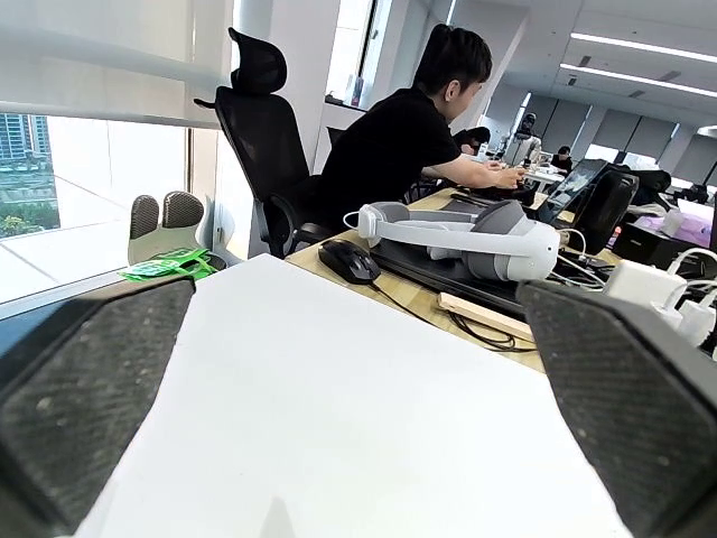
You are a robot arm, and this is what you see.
- What's the z-distance of point (499, 204) from the camera? Reply in plain English.
- Close to 20.9 inches.
- What's the camera depth reading for point (589, 367)? Reply in plain English.
- Roughly 2.6 inches from the viewpoint.
- Distance of point (305, 423) from the lens? Reply in plain English.
- 10.0 inches from the camera.
- Point (679, 467) is how far from the camera? Reply in plain English.
- It's about 1.9 inches away.
- Depth of point (225, 120) from the viewer? Reply in plain English.
- Roughly 37.1 inches from the viewpoint.
- Give me the direct distance from point (225, 120) to point (305, 423). Reply in plain English.
- About 37.0 inches, straight-line.
